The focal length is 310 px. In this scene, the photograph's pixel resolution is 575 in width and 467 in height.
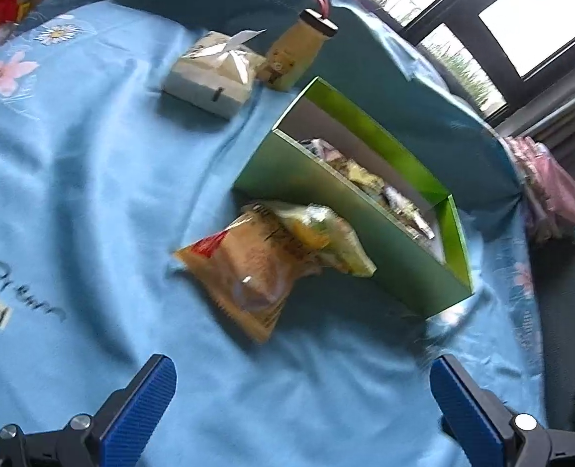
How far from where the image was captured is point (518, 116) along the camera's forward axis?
1.143 meters

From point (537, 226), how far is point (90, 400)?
1.022 m

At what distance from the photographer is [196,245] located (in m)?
0.194

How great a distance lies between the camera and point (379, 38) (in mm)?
499

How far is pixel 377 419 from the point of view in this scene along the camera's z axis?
205mm

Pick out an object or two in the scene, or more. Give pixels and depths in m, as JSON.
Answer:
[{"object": "cloth-covered table", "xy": [57, 194], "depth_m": 0.162}, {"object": "green box", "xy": [397, 256], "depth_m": 0.277}, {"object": "white tissue pack", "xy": [211, 75], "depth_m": 0.279}, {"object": "yellow bottle", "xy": [296, 55], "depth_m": 0.402}]

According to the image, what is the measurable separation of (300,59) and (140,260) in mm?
379

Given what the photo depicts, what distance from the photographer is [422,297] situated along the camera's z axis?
305 mm

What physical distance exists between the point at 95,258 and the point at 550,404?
0.998 metres

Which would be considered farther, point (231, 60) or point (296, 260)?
point (231, 60)

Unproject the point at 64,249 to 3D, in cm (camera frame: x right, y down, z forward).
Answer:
(-13.5, 0.5, 14.8)

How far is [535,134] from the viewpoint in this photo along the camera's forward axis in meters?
1.012

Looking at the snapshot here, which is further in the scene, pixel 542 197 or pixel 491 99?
pixel 491 99

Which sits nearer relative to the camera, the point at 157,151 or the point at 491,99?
the point at 157,151

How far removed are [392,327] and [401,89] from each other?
0.484 m

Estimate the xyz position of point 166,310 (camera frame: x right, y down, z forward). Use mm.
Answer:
(-75, 45, 172)

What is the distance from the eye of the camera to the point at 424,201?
44.4 centimetres

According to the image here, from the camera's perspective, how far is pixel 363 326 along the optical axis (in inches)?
10.23
